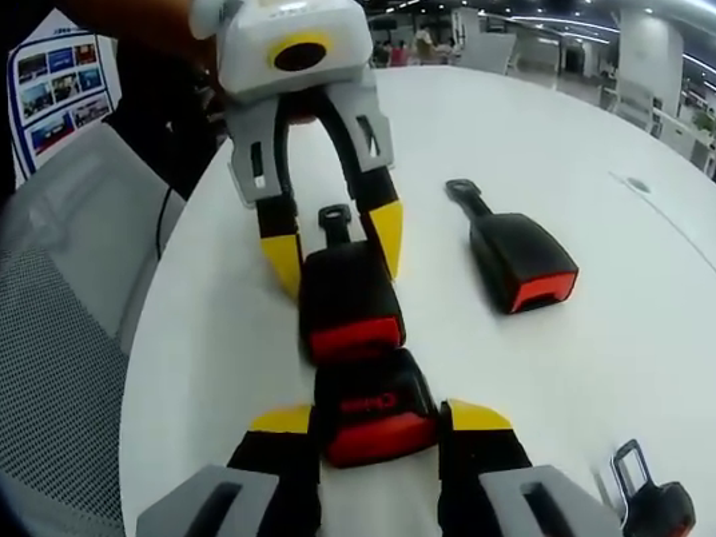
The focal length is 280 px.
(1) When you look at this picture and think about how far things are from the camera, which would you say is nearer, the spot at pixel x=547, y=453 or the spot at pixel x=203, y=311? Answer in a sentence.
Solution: Depth-wise, of the spot at pixel x=547, y=453 and the spot at pixel x=203, y=311, the nearer is the spot at pixel x=547, y=453.
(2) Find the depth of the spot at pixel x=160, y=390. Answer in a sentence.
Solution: The distance between the lens and the spot at pixel x=160, y=390 is 0.139 m.
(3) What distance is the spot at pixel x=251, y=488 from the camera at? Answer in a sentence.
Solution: The spot at pixel x=251, y=488 appears at a camera distance of 0.050 m.
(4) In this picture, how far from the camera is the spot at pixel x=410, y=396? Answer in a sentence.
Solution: The spot at pixel x=410, y=396 appears at a camera distance of 0.106 m.
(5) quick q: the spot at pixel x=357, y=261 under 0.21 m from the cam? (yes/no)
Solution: Yes
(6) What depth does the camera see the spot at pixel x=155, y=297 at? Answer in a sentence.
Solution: The estimated depth of the spot at pixel x=155, y=297 from the camera is 0.207 m.
